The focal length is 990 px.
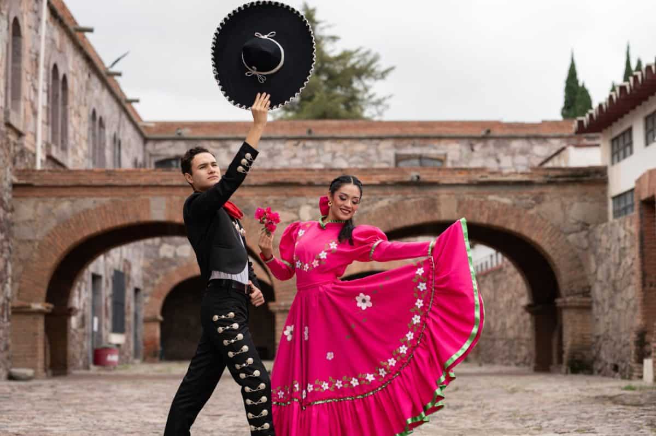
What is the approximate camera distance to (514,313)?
79.5 feet

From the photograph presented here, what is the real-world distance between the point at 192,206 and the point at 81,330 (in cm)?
1615

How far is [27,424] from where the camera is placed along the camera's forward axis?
8.18 meters

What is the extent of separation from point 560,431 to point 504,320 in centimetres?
1816

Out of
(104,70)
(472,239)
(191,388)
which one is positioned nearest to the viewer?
(191,388)

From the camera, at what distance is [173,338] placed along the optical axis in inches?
1228

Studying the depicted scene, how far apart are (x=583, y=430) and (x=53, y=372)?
1218 centimetres

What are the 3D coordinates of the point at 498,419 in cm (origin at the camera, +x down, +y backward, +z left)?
(178, -874, -151)

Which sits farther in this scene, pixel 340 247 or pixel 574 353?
pixel 574 353

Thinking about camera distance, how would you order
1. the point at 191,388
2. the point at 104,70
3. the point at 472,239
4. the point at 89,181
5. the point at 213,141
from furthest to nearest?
the point at 213,141 → the point at 104,70 → the point at 472,239 → the point at 89,181 → the point at 191,388

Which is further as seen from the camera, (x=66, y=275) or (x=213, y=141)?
(x=213, y=141)

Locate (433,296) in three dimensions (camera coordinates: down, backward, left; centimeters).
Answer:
(44, -551, -59)

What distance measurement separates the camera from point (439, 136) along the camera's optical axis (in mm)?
28844

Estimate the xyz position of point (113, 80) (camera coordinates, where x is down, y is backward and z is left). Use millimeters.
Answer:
(-3314, -23734, 5139)

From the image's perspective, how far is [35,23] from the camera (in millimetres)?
17156

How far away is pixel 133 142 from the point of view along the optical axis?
87.8 feet

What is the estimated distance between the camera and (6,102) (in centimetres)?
1540

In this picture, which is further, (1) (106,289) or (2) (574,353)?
(1) (106,289)

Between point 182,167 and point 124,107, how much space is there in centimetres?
2068

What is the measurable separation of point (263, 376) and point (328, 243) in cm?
114

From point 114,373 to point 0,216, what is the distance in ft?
15.7

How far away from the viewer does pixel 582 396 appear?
11.1 metres

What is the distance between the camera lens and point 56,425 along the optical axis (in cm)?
814
